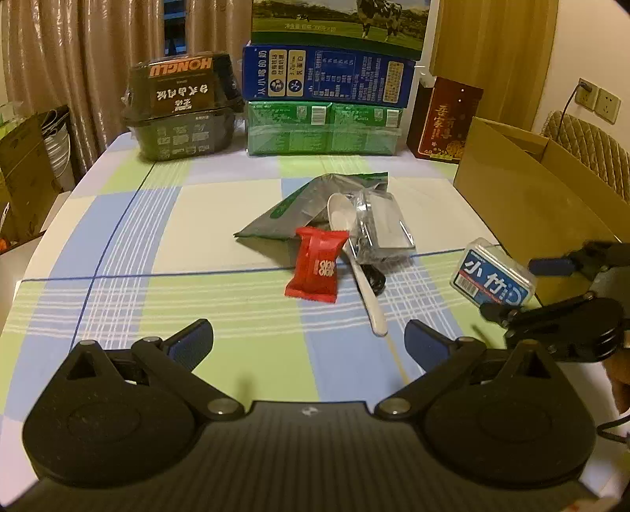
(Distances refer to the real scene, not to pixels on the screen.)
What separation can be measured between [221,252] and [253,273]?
0.046 metres

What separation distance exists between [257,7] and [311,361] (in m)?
0.438

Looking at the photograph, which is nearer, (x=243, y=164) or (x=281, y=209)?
(x=281, y=209)

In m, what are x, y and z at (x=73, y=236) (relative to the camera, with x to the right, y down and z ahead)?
(-0.305, -0.018, 0.290)

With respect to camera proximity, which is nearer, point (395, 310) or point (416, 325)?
point (416, 325)

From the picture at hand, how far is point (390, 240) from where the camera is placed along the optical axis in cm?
27.2

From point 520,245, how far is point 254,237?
325mm

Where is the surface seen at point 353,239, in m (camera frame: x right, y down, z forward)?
(0.040, -0.011, 0.267)

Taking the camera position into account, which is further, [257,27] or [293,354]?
[257,27]

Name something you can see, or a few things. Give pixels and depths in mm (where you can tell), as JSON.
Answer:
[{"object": "red snack packet", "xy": [317, 264], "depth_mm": 249}, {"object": "dark noodle pack", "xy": [181, 106], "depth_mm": 372}, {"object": "green-silver pouch", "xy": [307, 208], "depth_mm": 287}, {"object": "red box", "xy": [445, 118], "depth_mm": 443}, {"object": "padded chair", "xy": [586, 145]}, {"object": "white spoon", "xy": [354, 256], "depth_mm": 270}]

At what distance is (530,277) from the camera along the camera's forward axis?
220 millimetres

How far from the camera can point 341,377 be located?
20.6cm

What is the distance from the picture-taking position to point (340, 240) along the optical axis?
0.251 metres

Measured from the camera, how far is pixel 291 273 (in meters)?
0.283

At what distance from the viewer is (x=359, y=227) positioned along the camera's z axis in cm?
26.2

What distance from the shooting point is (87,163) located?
113.1 centimetres

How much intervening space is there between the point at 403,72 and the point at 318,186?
10.85 inches

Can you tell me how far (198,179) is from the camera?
15.70 inches
